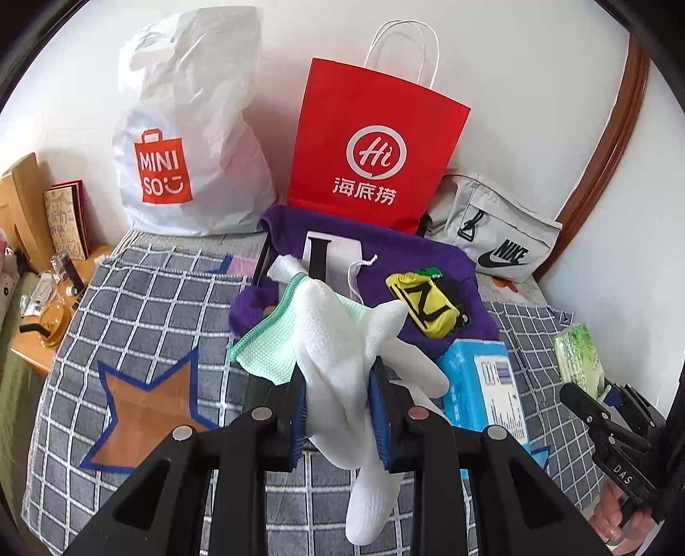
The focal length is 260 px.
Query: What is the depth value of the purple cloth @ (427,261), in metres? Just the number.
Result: 0.443
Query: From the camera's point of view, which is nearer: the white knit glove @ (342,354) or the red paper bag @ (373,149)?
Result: white knit glove
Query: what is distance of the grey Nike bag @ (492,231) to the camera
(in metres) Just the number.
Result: 0.416
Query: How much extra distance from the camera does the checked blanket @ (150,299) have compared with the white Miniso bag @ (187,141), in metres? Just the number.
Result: 0.057
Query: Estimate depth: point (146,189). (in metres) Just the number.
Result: 0.259
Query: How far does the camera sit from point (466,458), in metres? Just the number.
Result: 0.062
